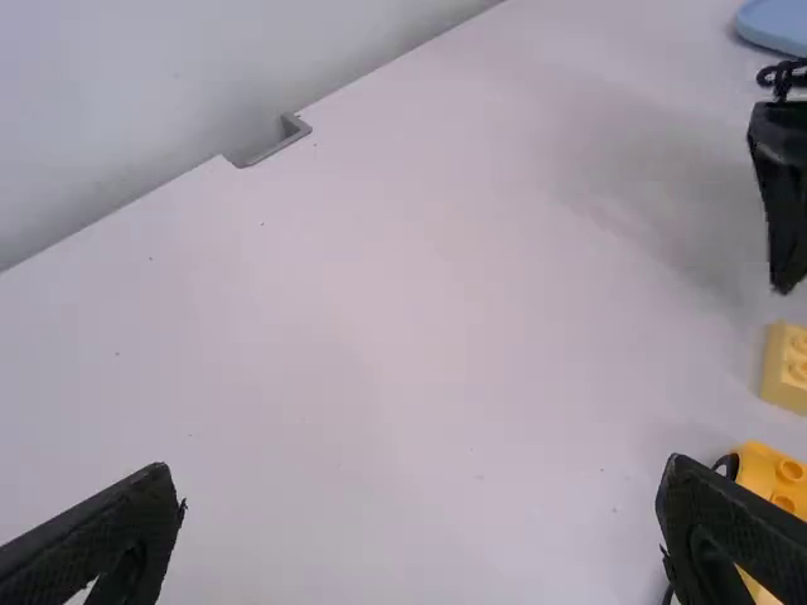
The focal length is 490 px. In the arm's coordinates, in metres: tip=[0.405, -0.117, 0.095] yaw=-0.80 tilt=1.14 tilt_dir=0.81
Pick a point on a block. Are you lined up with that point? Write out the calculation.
Block: pixel (783, 390)
Going straight down, the gripper lands at: (442, 597)
Gap right in the picture ≈ 0.163 m
Gap up in the picture ≈ 0.080 m
Picture right, in the arm's axes = (cos(yaw), sin(yaw)) = (cos(-0.80), sin(-0.80)) = (0.697, -0.717)
Picture up, in the arm's axes = (-sin(yaw), cos(yaw)) = (0.717, 0.697)
Move = gap right × picture right + gap up × picture up = 0.163 × (0.697, -0.717) + 0.080 × (0.717, 0.697) = (0.171, -0.061) m
Target = tip + move = (0.405, -0.117) + (0.171, -0.061) = (0.576, -0.178) m
Length of the move = √(0.171² + (-0.061)²) = 0.182 m
Lined up (within 0.02 m)? 0.182 ≥ 0.02, so no
